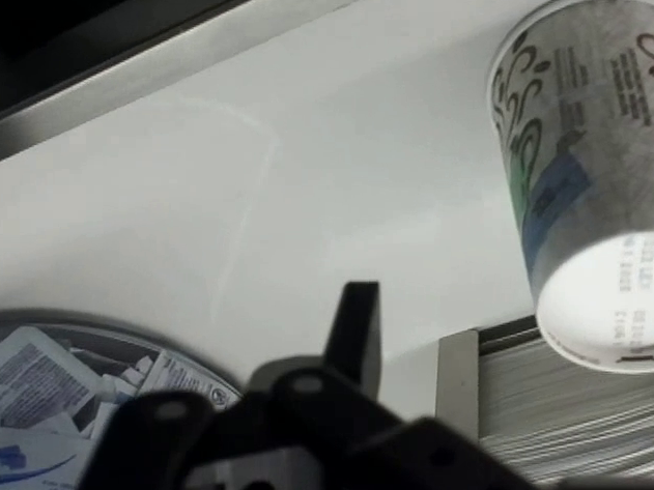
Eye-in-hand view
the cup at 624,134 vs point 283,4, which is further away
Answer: Point 283,4
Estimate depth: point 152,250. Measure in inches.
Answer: 15.3 inches
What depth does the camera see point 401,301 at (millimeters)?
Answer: 386 millimeters
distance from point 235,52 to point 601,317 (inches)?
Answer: 6.8 inches
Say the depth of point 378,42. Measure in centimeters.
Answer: 29.0 centimeters
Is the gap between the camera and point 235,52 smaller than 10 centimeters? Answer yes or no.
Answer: No
